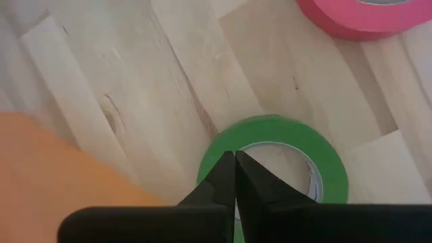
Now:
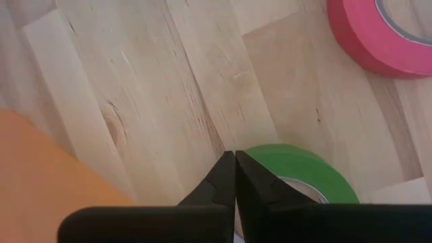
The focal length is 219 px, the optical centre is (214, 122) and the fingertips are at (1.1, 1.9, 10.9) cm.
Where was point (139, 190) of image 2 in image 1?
[141, 173]
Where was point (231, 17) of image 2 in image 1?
[206, 3]
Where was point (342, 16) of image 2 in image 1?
out of view
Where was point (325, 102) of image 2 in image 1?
[300, 70]
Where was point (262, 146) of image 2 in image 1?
[248, 118]
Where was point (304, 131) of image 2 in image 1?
[284, 99]
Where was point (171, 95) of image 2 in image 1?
[160, 82]
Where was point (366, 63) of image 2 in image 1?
[331, 29]
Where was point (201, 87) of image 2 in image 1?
[186, 71]
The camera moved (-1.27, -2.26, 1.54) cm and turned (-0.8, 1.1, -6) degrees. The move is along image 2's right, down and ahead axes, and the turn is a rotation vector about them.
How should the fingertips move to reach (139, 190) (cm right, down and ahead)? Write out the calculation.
Same point in image 1: (141, 173)
Lens distortion: small
With the camera's turn undone = (141, 173) rotated by (0.8, -1.1, 6) degrees = (132, 162)
Parallax in y = 162 − 190 = -28 px
Pixels from centre = 162 − 122 = 40 px
Depth = (focal length × move down − pixels from centre × move ahead) ÷ parallax = (219 × (-2.26) − 40 × 1.54) ÷ (-28) = (-494.94 − 61.6) ÷ (-28) = -556.54 ÷ (-28) = 19.9 cm
Right of the camera = (x − centre x) × depth ÷ focal length = (139 − 214) × 19.9 ÷ 219 = -6.8 cm
Down from the camera = (y − centre y) × depth ÷ focal length = (190 − 122) × 19.9 ÷ 219 = 6.2 cm
Offset = (right, down, depth) − fingertips = (-6.8, 6.2, 19.9) − (1.1, 1.9, 10.9) = (-7.9, 4.3, 9.0) cm
Would the fingertips close on that exact spot? no
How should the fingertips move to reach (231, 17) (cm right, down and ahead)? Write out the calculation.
Same point in image 1: (206, 3)
Lens distortion: small
With the camera's turn undone = (206, 3) rotated by (0.8, -1.1, 6) degrees = (214, -1)
Parallax in y = -1 − 17 = -18 px
Pixels from centre = -1 − 122 = -123 px
Depth = (focal length × move down − pixels from centre × move ahead) ÷ parallax = (219 × (-2.26) − (-123) × 1.54) ÷ (-18) = (-494.94 − (-189.42)) ÷ (-18) = -305.52 ÷ (-18) = 17.0 cm
Right of the camera = (x − centre x) × depth ÷ focal length = (231 − 214) × 17.0 ÷ 219 = 1.3 cm
Down from the camera = (y − centre y) × depth ÷ focal length = (17 − 122) × 17.0 ÷ 219 = -8.2 cm
Offset = (right, down, depth) − fingertips = (1.3, -8.2, 17.0) − (1.1, 1.9, 10.9) = (0.2, -10.1, 6.1) cm
Would the fingertips close on that exact spot? no
